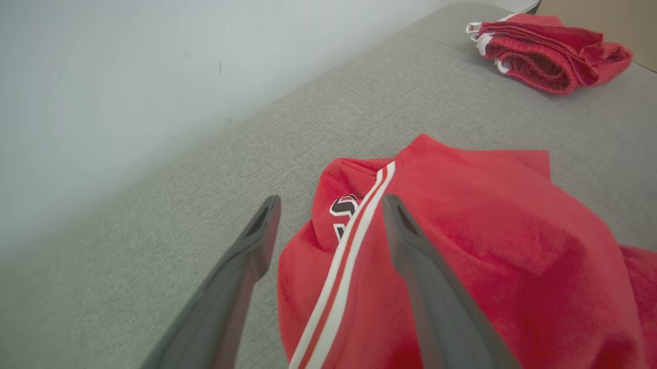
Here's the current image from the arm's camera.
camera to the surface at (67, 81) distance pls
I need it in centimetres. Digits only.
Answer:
27
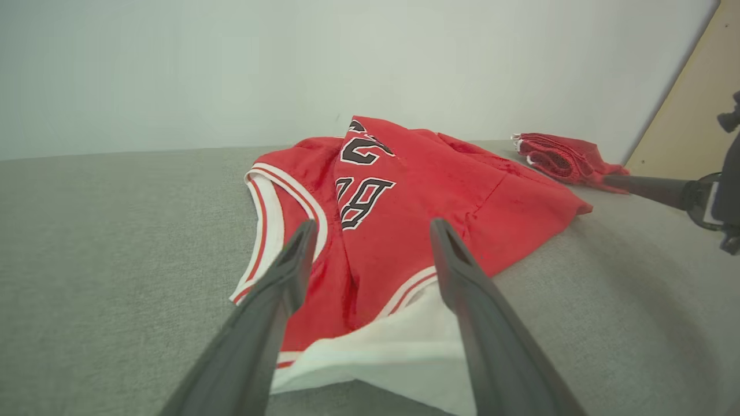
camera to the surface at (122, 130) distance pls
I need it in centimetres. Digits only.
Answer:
47
